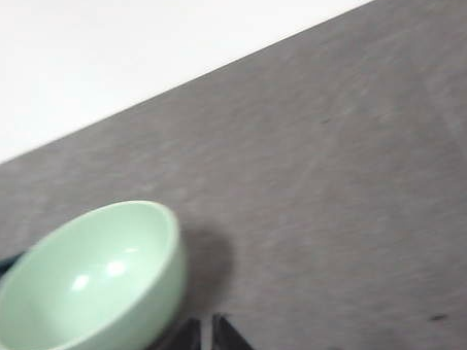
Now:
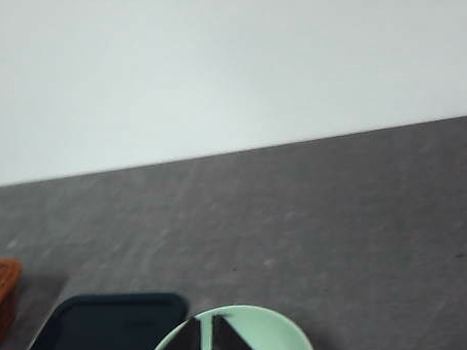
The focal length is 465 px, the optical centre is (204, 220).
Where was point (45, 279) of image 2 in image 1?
out of view
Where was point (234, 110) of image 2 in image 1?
[96, 71]
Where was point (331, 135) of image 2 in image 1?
[200, 75]
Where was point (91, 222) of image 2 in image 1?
out of view
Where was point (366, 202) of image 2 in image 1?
[236, 112]
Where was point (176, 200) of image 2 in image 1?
[54, 171]
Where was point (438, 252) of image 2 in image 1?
[306, 125]
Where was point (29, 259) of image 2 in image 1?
out of view
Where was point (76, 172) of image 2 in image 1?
out of view
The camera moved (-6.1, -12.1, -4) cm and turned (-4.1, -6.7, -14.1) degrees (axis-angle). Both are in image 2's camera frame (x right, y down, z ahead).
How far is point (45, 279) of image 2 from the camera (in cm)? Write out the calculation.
Match in image 1: out of view, so can't triangulate
Depth: about 61.0 cm
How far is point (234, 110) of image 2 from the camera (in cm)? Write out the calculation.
Match in image 1: (96, 71)
Lens distortion: small
Corrected for the turn = (96, 71) rotated by (4.1, 6.7, 14.1) degrees = (193, 21)
Shift in y = 21 - 110 = -89 px
Pixels from centre = 21 - 220 = -199 px
Depth = (focal length * move down - pixels from centre * move ahead) / shift = (465 * (-12.1) - (-199) * (-4)) / (-89) = (-5626.5 - 796) / (-89) = -6422.5 / (-89) = 72.2 cm
